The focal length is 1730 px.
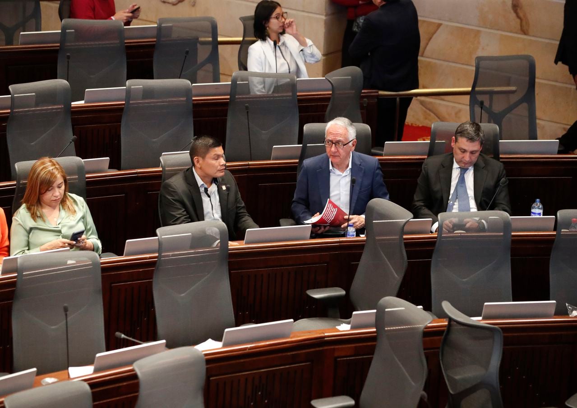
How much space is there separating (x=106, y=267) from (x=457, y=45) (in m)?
7.28

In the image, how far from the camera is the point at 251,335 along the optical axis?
668 centimetres

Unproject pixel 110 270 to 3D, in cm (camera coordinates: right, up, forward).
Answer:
(-76, -29, 743)

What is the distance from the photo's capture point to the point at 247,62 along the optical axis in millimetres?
11727

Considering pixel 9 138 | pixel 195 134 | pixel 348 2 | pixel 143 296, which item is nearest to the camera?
pixel 143 296

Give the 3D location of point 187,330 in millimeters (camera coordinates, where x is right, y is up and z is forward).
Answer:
(-423, -532, 7293)

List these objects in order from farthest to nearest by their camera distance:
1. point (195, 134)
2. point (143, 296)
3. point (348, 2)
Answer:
1. point (348, 2)
2. point (195, 134)
3. point (143, 296)

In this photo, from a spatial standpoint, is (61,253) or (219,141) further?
(219,141)

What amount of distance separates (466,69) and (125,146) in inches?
202

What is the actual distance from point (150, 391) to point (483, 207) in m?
4.17

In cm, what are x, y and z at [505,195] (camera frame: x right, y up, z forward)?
(116, 4, 932)

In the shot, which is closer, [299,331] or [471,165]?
[299,331]

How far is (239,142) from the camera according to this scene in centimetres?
1020

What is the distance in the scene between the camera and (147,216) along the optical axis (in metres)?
9.37

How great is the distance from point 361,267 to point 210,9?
24.8 ft

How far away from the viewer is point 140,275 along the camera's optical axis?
7.58 m

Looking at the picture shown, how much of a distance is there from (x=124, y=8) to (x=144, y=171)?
696 centimetres

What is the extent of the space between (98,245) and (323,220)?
1.14m

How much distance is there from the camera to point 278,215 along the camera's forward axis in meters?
9.98

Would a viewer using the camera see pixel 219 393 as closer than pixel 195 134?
Yes

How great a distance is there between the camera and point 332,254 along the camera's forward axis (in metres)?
8.15

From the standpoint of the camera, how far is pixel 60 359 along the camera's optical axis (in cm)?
680

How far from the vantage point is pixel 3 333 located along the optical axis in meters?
7.12
